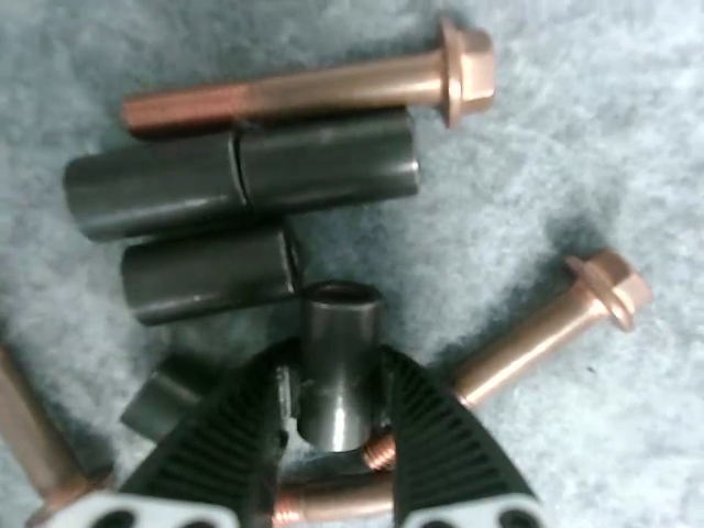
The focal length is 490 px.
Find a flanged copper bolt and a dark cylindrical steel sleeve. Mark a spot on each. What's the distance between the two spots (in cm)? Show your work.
Flanged copper bolt: at (453, 76), depth ~ 8.9 cm
Dark cylindrical steel sleeve: at (216, 272), depth ~ 9.7 cm
Gap across the image ~ 5.7 cm
Depth gap = 9.7 - 8.9 = 0.8 cm
Total distance = sqrt(gap across the image**2 + depth gap**2) = sqrt(5.7**2 + 0.8**2) = 5.8 cm
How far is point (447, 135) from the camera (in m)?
0.105
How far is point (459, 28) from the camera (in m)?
0.099
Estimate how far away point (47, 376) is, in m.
0.116
